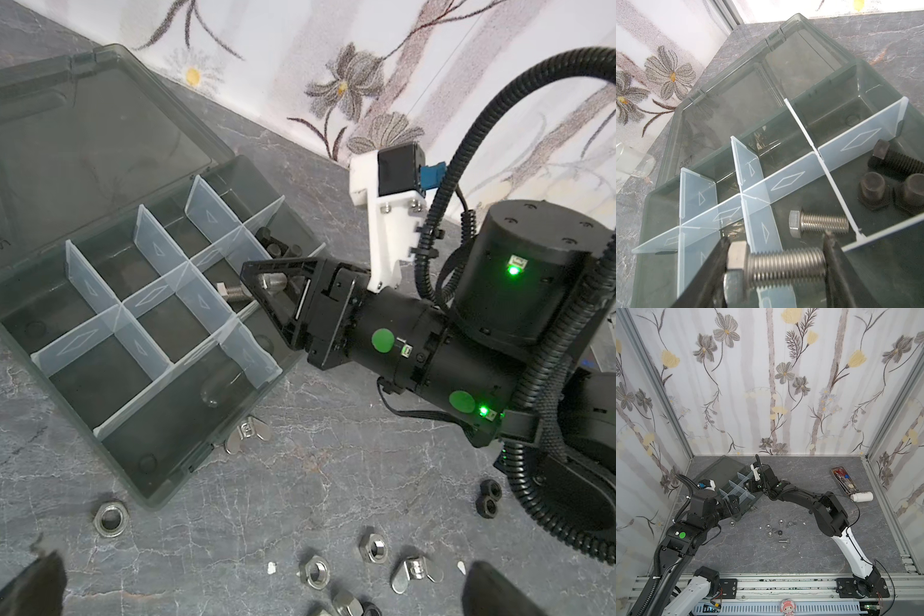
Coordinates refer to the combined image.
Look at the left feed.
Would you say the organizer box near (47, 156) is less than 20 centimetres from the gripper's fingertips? no
